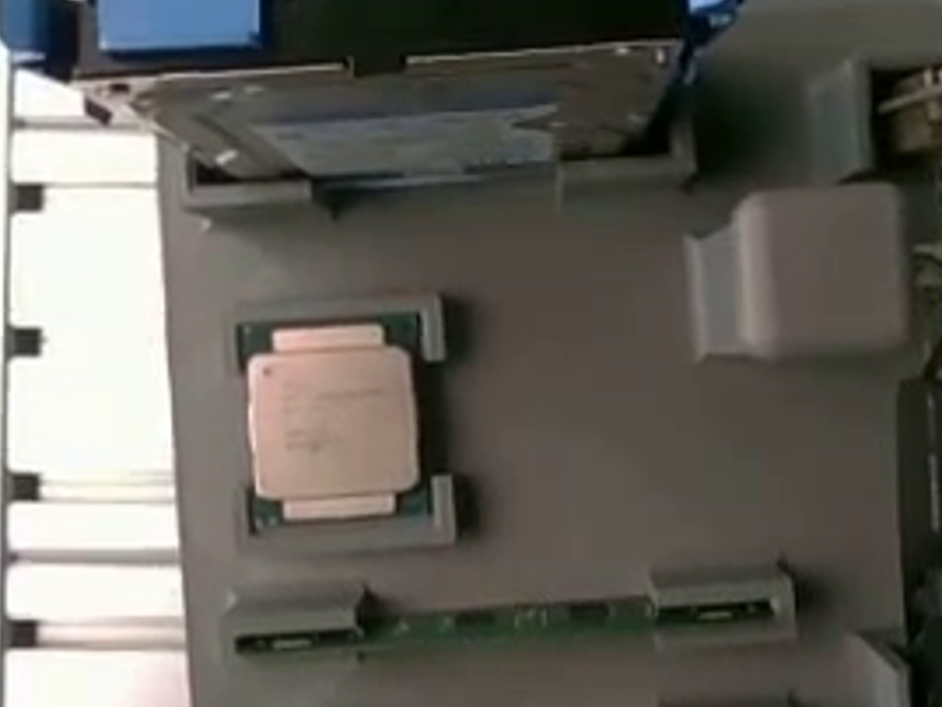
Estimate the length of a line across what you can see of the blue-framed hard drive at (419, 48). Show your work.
Actual span: about 11.3 cm
Edges: (23, 65), (716, 36)
Span in the image = sqrt((716 - 23)^2 + (65 - 36)^2) = 694 px
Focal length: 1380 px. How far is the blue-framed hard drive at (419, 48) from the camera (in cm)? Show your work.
Depth = focal length * actual span / span in the image = 1380 * 11.3 / 694 = 22.5 cm
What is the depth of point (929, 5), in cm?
38.1
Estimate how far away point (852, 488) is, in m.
0.366
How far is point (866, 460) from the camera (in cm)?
36.6
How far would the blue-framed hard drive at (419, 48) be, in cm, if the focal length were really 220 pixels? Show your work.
Depth = focal length * actual span / span in the image = 220 * 11.3 / 694 = 3.6 cm
